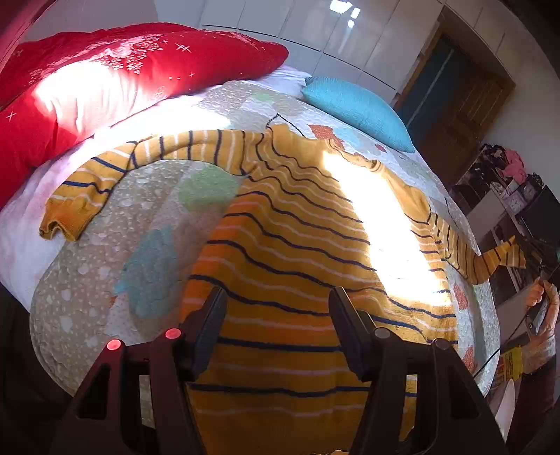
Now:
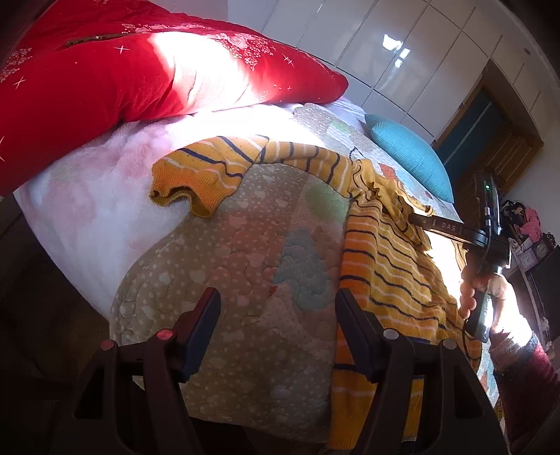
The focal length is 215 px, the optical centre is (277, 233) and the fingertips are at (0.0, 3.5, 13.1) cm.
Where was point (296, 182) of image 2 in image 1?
[172, 176]
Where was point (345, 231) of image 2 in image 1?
[223, 217]
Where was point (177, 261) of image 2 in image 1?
[54, 285]
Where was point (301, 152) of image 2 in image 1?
[173, 143]
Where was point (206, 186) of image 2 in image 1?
[76, 212]
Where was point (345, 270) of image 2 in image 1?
[195, 268]
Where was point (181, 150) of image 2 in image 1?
[64, 183]
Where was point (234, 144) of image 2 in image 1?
[105, 160]
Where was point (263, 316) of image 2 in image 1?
[107, 325]
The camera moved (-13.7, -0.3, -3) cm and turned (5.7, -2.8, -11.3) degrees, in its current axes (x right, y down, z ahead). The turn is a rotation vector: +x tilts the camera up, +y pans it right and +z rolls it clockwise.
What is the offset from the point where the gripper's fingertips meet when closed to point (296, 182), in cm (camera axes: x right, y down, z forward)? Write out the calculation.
Match in image 1: (172, 176)
Lens distortion: too large to triangulate
Depth: about 29.6 cm
Right of the camera = (x - centre x) * depth / focal length = (296 - 277) * 29.6 / 215 = 2.6 cm
Down from the camera = (y - centre y) * depth / focal length = (182 - 233) * 29.6 / 215 = -7.0 cm
From the fingertips = (right, down, depth) - fingertips = (2.6, -7.0, 29.6) - (0.0, 3.5, 13.1) = (2.6, -10.5, 16.5) cm
Between the fingers? no
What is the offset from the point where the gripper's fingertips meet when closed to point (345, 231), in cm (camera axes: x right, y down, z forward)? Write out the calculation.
Match in image 1: (223, 217)
Lens distortion: small
Without the rotation = (223, 217) rotated by (-5.7, 2.8, 11.3) degrees = (236, 229)
Parallax in x = 236 - 345 = -109 px
Pixels from centre = 236 - 277 = -41 px
Depth = (focal length * move right - pixels from centre * move ahead) / parallax = (215 * (-13.7) - (-41) * (-3)) / (-109) = (-2945.5 - 123) / (-109) = -3068.5 / (-109) = 28.2 cm
Right of the camera: about 9.2 cm
Down from the camera: about -0.2 cm
From the fingertips = (right, down, depth) - fingertips = (9.2, -0.2, 28.2) - (0.0, 3.5, 13.1) = (9.2, -3.7, 15.1) cm
Between the fingers? no
